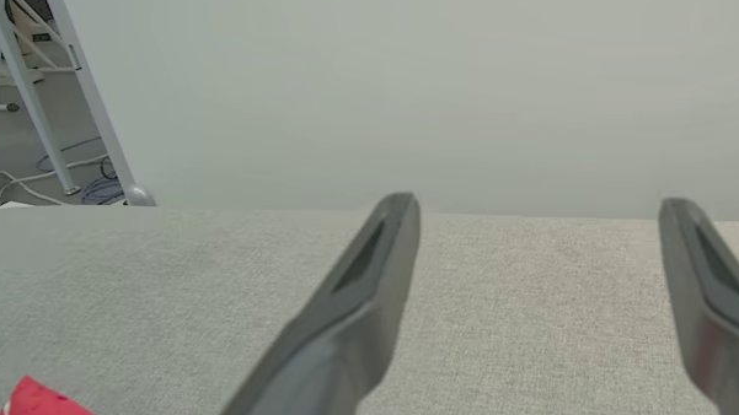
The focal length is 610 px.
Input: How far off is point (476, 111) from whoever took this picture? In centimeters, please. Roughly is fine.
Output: approx. 68 centimeters
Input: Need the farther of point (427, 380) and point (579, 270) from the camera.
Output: point (579, 270)
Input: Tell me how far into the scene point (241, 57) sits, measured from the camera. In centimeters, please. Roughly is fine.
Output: approx. 78 centimeters
